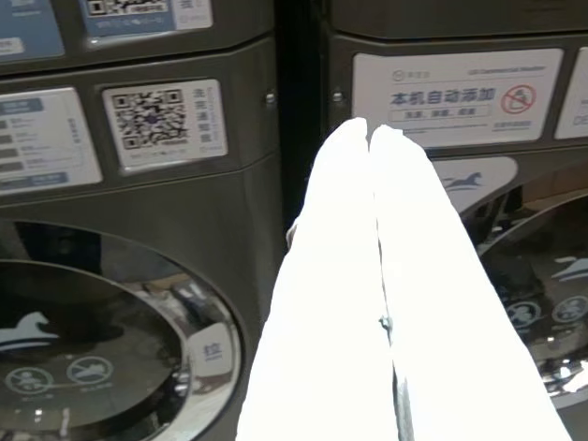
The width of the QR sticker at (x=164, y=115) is ten centimetres.
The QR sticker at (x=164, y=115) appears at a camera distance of fifty-six centimetres.
